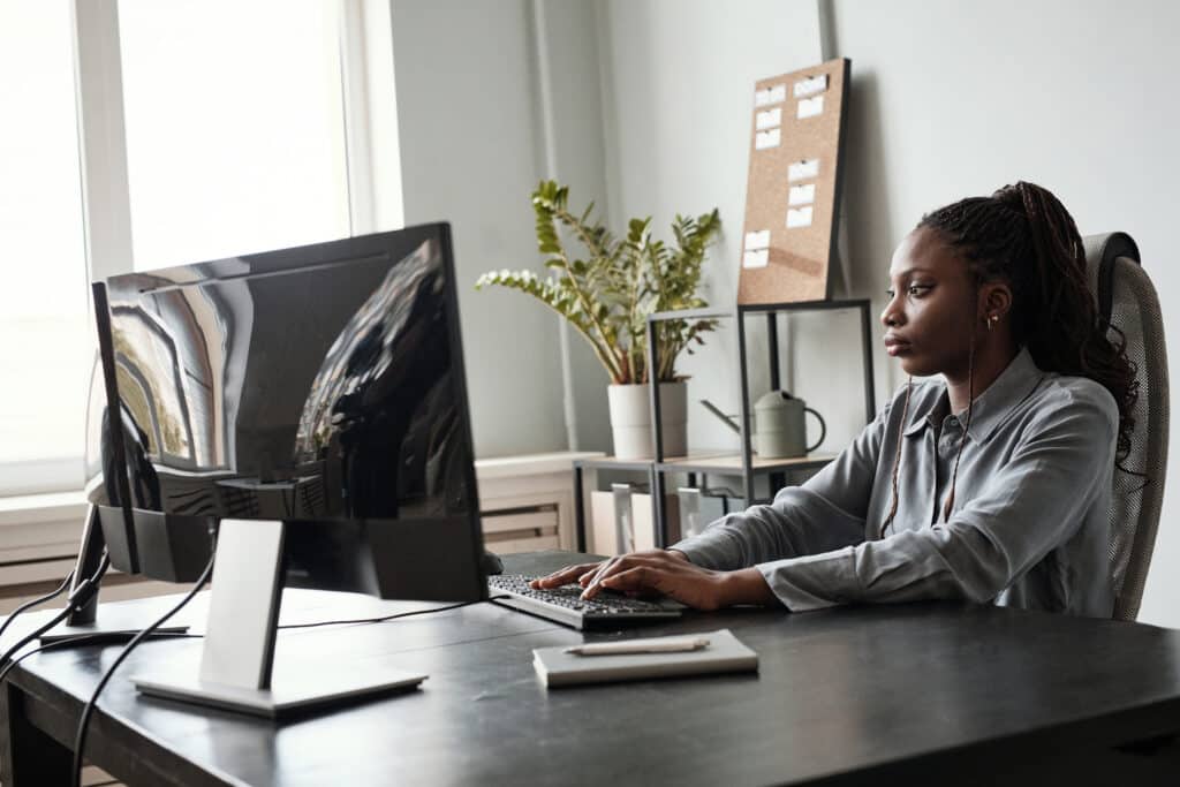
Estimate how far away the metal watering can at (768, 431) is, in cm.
314.6
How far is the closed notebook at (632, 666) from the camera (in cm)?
120.6
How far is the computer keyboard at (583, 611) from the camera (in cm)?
152.1
